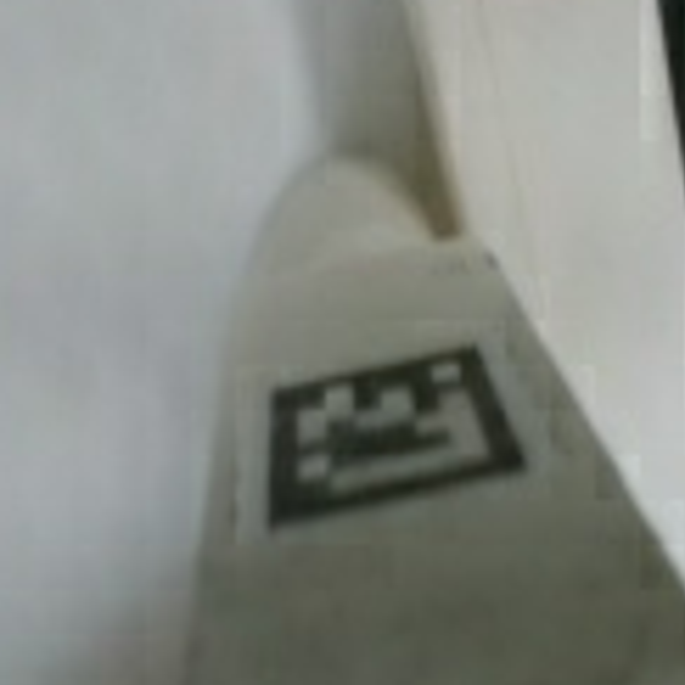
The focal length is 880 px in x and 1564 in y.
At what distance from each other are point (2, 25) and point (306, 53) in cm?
4.4

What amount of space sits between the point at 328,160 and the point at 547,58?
3.8 cm

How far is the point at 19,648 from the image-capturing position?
0.489ft

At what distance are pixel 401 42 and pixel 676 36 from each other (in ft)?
0.15

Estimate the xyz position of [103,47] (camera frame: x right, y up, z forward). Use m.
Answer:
(-0.035, 0.024, 0.135)

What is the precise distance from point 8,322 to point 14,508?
1.7cm

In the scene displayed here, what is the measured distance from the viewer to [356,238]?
0.12m

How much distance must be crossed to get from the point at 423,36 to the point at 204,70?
3.7 centimetres

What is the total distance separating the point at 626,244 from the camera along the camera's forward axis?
0.12 m

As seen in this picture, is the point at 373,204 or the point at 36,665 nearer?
the point at 373,204

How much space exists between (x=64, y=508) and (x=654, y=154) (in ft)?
0.31

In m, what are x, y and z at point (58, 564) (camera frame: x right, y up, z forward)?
(-0.047, -0.021, 0.147)

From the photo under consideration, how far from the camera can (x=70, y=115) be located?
0.14 metres

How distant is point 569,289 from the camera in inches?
4.71

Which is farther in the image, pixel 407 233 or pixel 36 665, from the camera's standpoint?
pixel 36 665

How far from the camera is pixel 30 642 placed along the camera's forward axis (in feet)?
0.49

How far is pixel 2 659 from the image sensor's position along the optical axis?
14.9cm

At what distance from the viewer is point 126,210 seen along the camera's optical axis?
5.48 inches

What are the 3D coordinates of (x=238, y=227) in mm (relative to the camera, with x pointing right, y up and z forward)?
(-16, 10, 141)

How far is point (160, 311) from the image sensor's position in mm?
142
